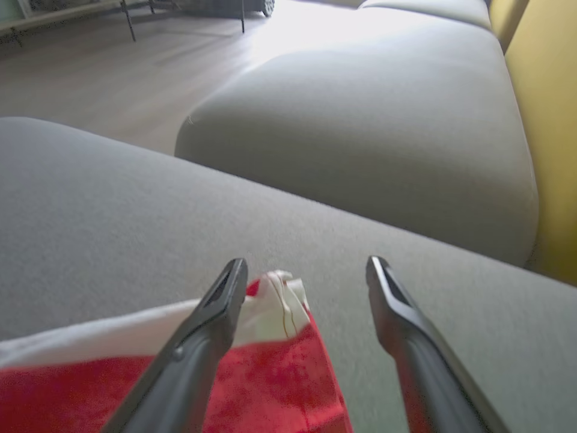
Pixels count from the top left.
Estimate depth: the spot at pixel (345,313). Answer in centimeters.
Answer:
18.1
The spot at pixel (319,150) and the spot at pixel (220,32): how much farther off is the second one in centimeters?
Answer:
178.5
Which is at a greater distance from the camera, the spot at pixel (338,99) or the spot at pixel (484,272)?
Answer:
spot at pixel (338,99)
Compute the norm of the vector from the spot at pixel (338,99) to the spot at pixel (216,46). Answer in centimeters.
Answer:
182.7
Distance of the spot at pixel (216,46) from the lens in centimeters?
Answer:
197.6
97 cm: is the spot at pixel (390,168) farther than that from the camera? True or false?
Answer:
False
